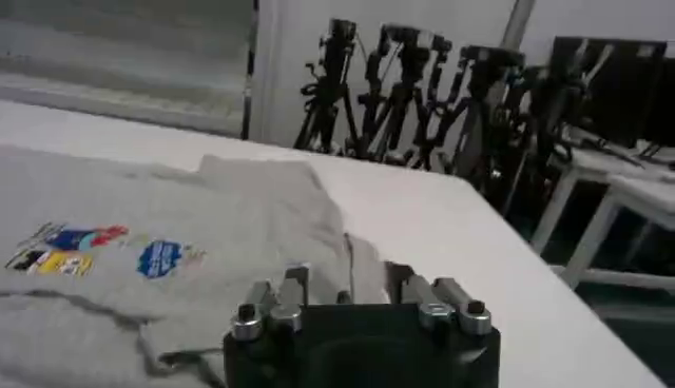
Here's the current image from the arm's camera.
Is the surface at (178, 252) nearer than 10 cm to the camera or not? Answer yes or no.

no

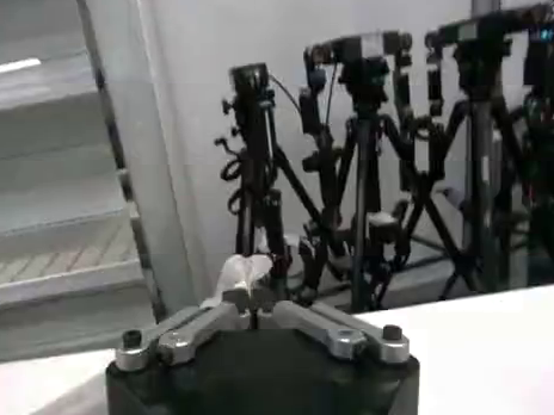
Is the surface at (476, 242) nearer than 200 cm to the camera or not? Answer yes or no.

yes

